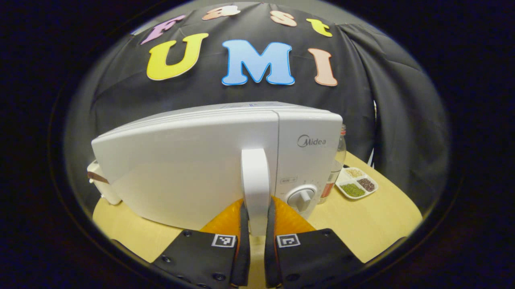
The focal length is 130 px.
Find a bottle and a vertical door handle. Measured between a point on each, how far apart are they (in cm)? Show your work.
Bottle: pixel (336, 164), depth ≈ 21.7 cm
Vertical door handle: pixel (255, 184), depth ≈ 9.5 cm
Offset across the image ≈ 15.6 cm
Depth offset = 21.7 − 9.5 = 12.2 cm
Distance = √(offset across the image² + depth offset²) = √(15.6² + 12.2²) = 19.8 cm
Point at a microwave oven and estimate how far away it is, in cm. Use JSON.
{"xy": [209, 160], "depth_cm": 11.4}
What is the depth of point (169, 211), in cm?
14.7
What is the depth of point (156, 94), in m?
0.443
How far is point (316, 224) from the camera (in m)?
0.223
